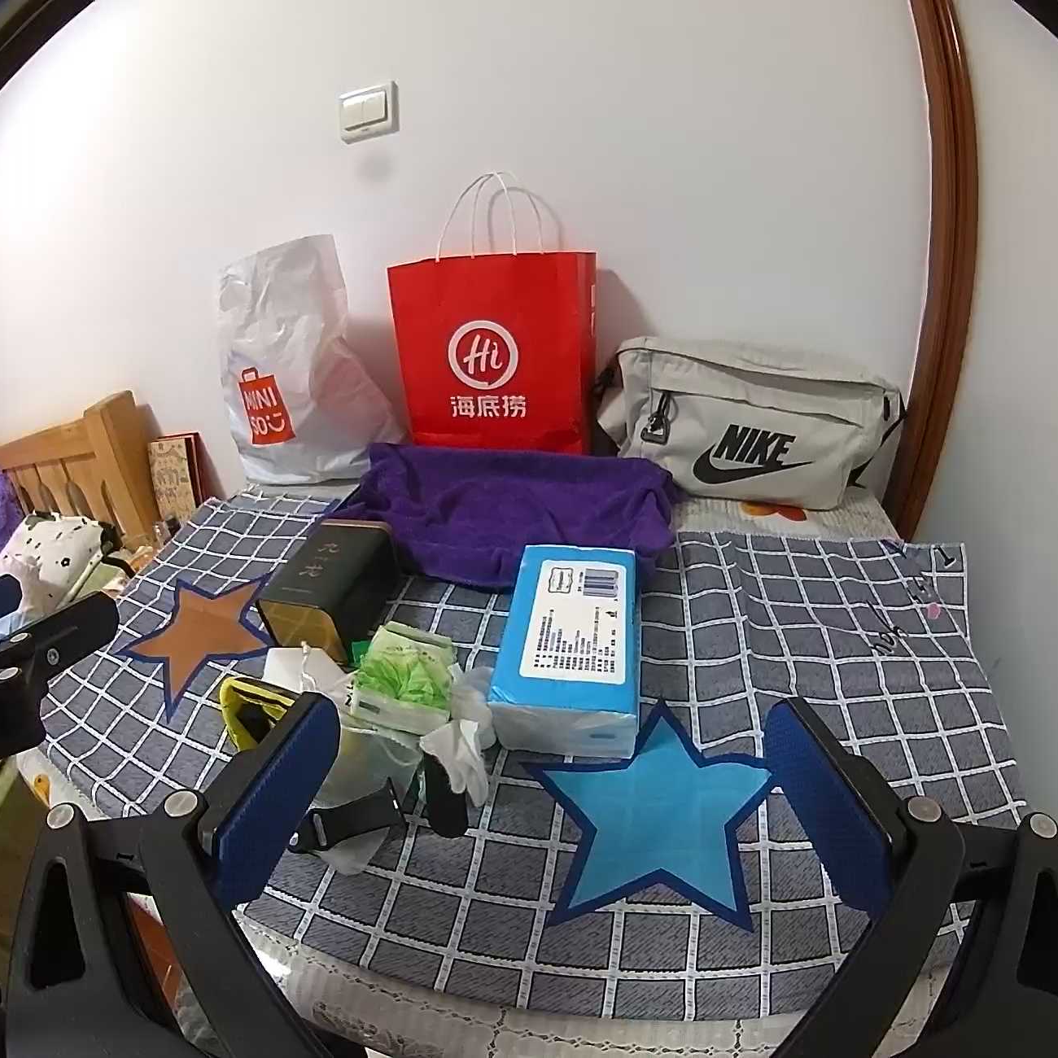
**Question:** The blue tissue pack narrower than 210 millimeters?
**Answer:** Yes.

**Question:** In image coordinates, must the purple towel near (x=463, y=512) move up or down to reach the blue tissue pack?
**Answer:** Down.

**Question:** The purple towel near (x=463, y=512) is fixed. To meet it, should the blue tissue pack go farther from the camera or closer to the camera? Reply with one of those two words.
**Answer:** Farther.

